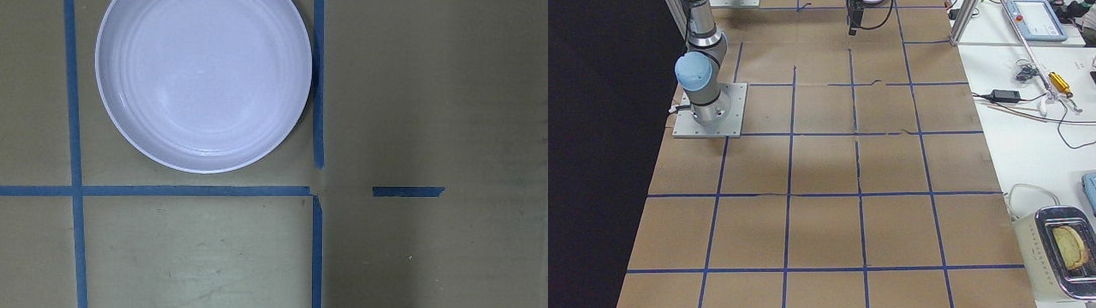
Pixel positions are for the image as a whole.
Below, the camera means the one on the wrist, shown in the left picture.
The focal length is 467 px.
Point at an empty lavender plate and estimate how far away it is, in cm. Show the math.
Pixel: (204, 62)
Edges: (95, 64), (311, 64)
Apparent span = 311 - 95 = 216 px
Actual span ≈ 20.1 cm
Depth = focal length · actual span / apparent span = 467 · 20.1 / 216 = 43.5 cm
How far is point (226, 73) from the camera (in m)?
0.457
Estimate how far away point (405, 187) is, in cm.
47.8
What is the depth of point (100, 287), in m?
0.479
